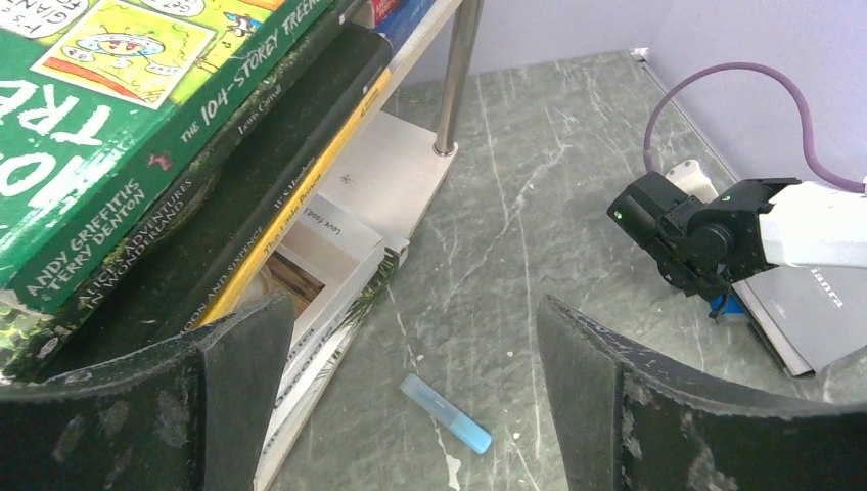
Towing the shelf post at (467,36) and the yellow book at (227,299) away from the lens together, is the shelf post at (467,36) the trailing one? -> No.
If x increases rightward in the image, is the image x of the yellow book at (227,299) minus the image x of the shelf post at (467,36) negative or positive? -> Negative.
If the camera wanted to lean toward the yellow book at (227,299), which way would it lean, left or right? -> Left.
